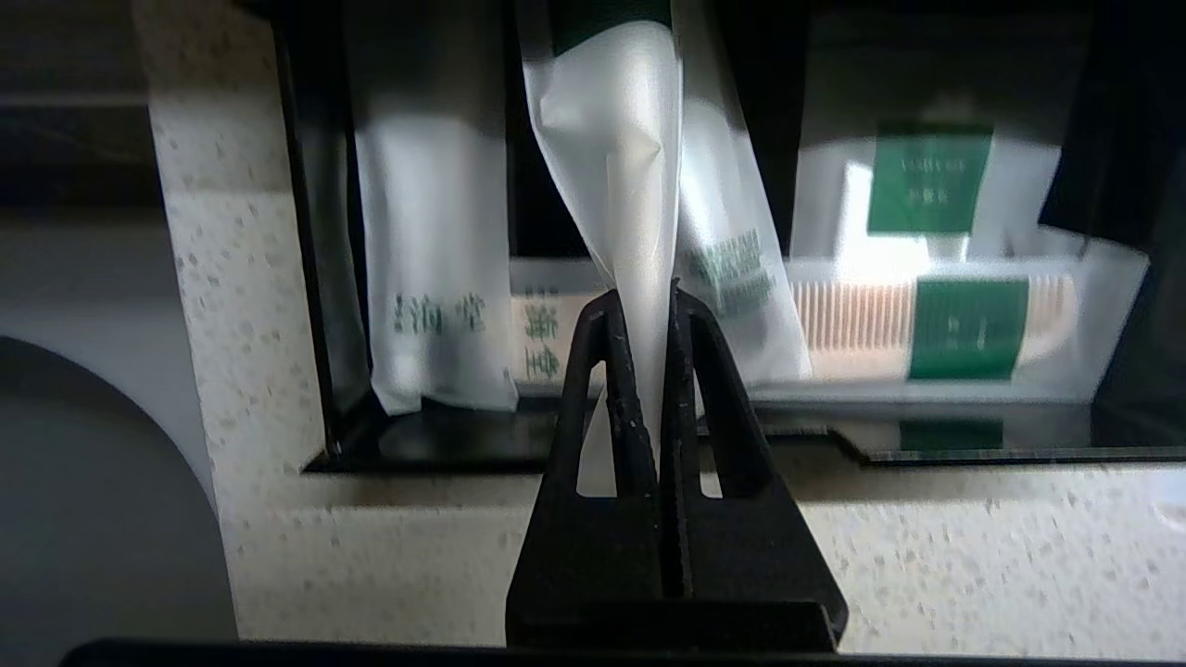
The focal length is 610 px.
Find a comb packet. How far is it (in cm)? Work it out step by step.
Pixel: (936, 319)
Edges: (801, 314), (1128, 314)
Size in pixels = 1128 − 801 = 327 px
Physical size ≈ 8.2 cm
Depth = focal length × physical size / size in pixels = 610 × 8.2 / 327 = 15.3 cm
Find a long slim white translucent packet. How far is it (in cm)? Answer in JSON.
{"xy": [616, 157], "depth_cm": 11.6}
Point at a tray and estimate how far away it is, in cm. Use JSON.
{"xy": [532, 435], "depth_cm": 14.9}
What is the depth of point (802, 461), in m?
0.20
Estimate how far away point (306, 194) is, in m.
0.13
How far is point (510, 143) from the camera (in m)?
0.15
